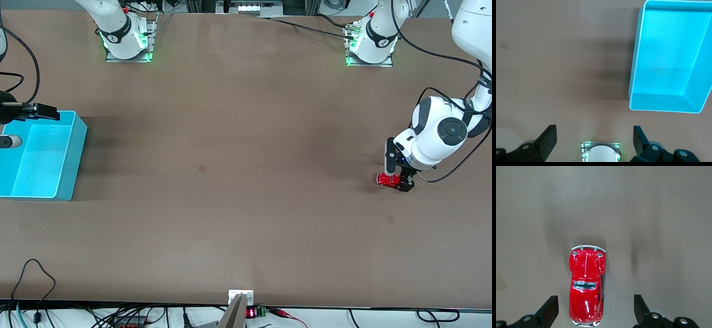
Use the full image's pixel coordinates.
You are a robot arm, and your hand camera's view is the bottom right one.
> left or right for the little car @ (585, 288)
Left.
